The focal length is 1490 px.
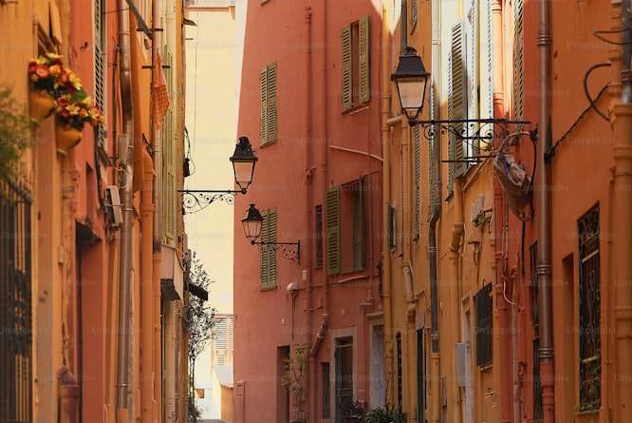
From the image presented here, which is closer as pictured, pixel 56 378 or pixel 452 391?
pixel 56 378

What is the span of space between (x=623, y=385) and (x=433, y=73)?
13.0 meters

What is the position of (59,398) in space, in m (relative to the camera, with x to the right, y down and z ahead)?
(-1.71, 1.24, 9.91)

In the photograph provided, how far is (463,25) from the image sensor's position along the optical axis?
1948 centimetres

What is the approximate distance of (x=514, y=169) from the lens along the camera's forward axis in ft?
45.4

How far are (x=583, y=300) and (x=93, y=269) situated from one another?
4.12m

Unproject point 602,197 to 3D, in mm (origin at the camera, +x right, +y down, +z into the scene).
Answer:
(2029, -101, 10590)

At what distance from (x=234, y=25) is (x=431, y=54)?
770 inches

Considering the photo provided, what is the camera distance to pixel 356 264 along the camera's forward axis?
30.8 meters

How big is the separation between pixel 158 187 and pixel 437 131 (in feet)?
17.4

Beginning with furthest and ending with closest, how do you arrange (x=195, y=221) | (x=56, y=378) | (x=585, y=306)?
(x=195, y=221) > (x=585, y=306) > (x=56, y=378)

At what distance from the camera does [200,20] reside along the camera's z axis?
42.0 metres

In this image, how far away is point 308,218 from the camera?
3328cm

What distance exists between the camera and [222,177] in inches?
1677

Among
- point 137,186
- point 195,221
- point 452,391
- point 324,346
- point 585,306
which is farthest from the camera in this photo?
point 195,221

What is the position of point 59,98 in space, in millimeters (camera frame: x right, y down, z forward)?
(-1534, -675, 8902)

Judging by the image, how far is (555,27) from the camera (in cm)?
1286

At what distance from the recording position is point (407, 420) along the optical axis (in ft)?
84.3

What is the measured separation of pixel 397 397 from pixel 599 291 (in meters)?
16.7

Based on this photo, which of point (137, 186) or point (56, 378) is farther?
point (137, 186)

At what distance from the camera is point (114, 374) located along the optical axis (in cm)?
1326

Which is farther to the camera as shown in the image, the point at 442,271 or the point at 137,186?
the point at 442,271

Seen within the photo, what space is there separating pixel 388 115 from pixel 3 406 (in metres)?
20.6
